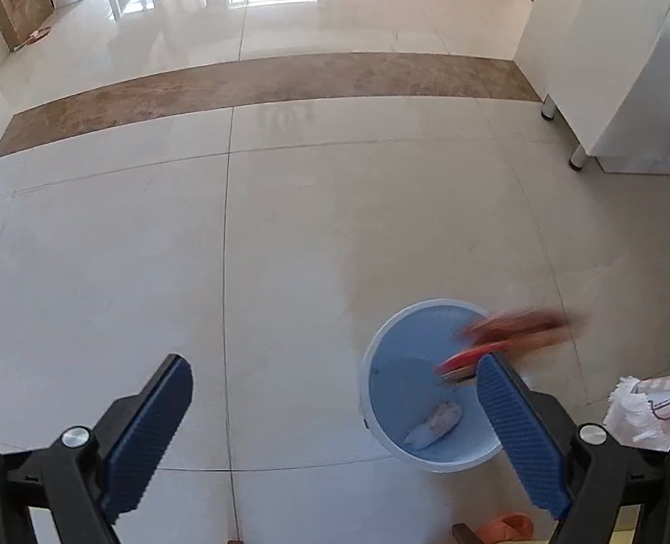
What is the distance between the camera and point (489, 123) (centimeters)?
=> 106.4 centimeters.
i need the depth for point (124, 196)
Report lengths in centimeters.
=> 90.2 centimeters.
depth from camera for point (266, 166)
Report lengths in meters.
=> 0.953 meters.
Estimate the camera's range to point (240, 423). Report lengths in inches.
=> 27.2 inches.
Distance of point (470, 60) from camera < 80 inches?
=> Yes.
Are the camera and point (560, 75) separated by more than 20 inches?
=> Yes.
